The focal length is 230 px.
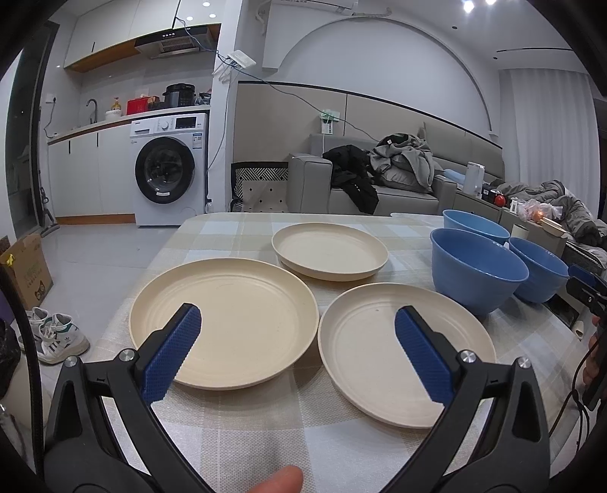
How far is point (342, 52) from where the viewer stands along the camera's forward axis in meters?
1.97

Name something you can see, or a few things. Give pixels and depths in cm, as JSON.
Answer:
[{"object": "checked tablecloth", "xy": [242, 428], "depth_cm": 14.1}]

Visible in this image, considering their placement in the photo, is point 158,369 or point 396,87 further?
point 396,87

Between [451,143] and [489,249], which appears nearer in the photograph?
[489,249]

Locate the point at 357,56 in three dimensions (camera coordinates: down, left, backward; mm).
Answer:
(-2139, -717, -2003)

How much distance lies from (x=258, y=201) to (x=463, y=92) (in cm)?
359.5

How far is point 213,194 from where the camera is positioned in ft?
6.55

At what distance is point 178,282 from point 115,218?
2419 millimetres

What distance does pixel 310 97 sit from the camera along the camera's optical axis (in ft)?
7.16

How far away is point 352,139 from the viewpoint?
2.44 m

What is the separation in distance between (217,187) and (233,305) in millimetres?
1885

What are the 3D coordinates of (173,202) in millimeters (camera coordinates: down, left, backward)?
(-347, 1154, -1939)

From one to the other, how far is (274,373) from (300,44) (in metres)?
2.85

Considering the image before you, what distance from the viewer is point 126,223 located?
6.723 feet

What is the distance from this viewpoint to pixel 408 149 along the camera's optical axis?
2256 millimetres

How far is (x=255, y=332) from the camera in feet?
0.84

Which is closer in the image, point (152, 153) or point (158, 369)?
point (158, 369)

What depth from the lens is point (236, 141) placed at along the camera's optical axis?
2323 mm
